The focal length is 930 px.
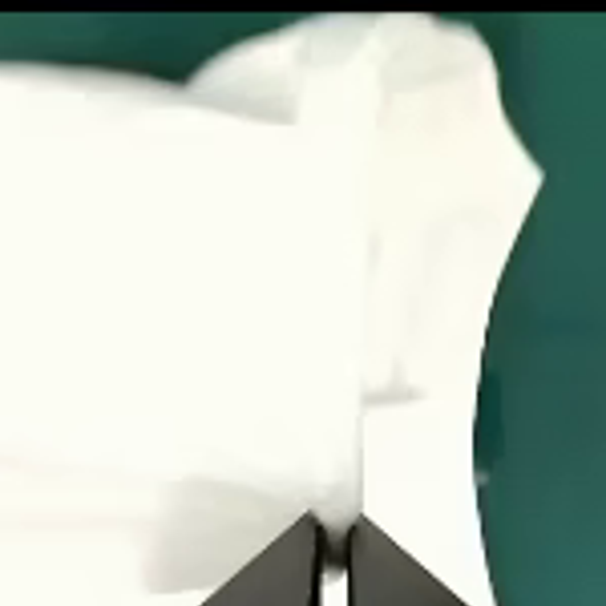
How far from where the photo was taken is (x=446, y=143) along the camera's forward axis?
271mm

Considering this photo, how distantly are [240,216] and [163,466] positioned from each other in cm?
7.4

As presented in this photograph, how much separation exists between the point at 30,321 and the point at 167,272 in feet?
0.134

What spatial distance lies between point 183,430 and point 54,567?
2.18 inches

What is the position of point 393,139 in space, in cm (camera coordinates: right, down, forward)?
(2.5, -4.6, 26.7)

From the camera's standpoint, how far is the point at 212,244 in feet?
0.857

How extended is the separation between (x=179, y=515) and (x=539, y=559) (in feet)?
0.376

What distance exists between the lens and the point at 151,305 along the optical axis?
0.260m

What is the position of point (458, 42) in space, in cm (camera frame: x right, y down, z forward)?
(4.4, -7.3, 27.2)

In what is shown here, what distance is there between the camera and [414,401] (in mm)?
272

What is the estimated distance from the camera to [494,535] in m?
0.286

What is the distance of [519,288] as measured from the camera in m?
0.283

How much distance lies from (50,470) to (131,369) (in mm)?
37

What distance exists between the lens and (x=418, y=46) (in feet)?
0.882

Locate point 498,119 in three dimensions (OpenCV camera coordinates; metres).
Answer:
(0.057, -0.053, 0.276)

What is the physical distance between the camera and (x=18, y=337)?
0.848ft

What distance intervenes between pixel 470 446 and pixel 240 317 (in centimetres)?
8.0

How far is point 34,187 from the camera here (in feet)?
0.846
